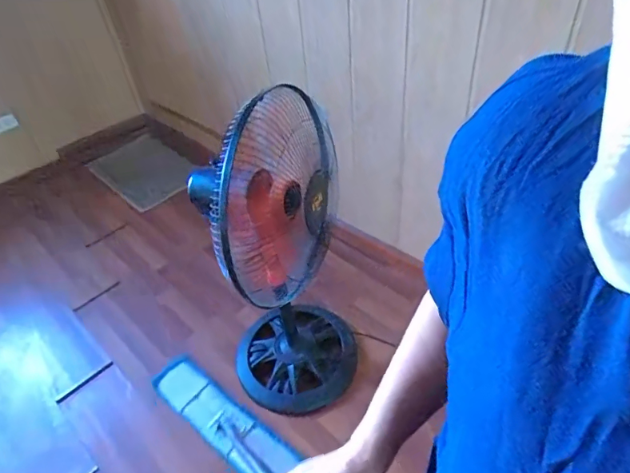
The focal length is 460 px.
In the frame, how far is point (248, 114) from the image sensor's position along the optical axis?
0.72 meters

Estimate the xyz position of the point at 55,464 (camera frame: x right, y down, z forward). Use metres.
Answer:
(-0.714, 0.628, 1.258)

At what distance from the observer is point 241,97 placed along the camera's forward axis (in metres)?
2.38

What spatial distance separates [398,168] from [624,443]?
1.24 m

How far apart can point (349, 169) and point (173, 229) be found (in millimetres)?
783

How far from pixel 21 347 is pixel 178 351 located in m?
0.52

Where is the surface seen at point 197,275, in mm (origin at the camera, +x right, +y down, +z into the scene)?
(-460, 151, 1784)

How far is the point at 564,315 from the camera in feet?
0.66

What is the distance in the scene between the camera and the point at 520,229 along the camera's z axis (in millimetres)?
217

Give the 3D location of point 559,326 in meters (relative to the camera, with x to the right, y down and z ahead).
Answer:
(0.109, 0.040, 0.204)

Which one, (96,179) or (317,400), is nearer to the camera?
(317,400)

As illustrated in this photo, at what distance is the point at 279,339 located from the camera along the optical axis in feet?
4.74

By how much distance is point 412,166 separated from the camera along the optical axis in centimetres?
140.0

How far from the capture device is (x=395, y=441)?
0.44 m

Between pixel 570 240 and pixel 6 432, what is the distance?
1.66 meters

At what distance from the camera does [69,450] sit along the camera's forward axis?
1288 millimetres

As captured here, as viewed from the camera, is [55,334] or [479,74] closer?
[479,74]

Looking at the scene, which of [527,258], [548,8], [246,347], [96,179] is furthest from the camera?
[96,179]

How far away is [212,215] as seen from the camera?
0.76 m

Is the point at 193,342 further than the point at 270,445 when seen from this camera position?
Yes

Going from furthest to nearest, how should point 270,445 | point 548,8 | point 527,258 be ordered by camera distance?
point 270,445 > point 548,8 > point 527,258

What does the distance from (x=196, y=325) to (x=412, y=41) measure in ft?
3.99

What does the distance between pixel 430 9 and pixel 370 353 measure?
38.20 inches
